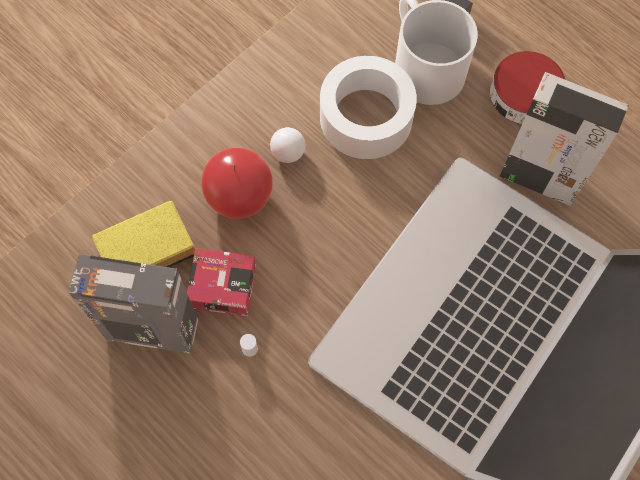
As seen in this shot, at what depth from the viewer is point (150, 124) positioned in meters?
1.88

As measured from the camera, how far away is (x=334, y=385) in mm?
990

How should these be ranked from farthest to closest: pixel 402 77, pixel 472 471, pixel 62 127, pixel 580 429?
pixel 62 127 → pixel 402 77 → pixel 472 471 → pixel 580 429

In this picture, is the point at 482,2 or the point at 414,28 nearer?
the point at 414,28

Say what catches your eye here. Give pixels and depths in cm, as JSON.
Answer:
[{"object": "sponge", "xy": [148, 238], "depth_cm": 102.2}, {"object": "box", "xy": [135, 302], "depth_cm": 84.8}]

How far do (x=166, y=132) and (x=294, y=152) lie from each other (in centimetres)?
16.2

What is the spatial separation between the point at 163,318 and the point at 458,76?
0.45 m

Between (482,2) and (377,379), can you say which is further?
(482,2)

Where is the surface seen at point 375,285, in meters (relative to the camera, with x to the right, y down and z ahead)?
(0.061, 0.050, 1.021)

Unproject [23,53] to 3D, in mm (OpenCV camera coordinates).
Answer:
(-620, -390, 1936)

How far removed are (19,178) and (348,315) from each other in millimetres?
1054

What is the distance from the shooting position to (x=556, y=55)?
1941 millimetres

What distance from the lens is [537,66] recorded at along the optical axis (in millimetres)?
1097

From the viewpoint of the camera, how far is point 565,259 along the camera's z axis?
3.388 feet

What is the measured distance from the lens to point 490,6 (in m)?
1.99

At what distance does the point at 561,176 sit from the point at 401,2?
0.28 meters

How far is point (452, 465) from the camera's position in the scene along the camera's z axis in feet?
3.12

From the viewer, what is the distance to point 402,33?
1.05m
